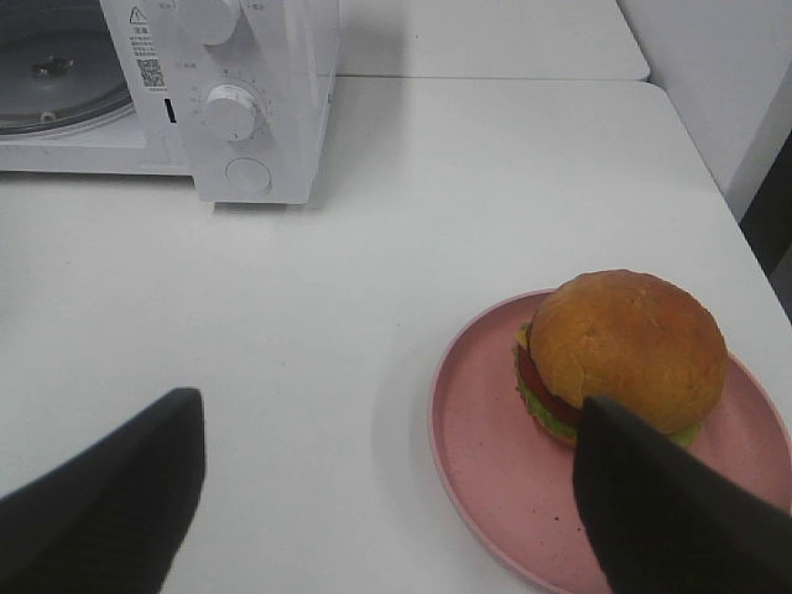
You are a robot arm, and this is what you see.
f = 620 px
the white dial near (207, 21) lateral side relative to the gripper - left
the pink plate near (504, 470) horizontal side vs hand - right
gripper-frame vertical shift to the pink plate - 161 millimetres down
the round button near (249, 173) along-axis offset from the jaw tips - 398 millimetres
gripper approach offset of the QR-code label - 362 millimetres
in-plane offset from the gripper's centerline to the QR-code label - 165 millimetres left, 52 millimetres up
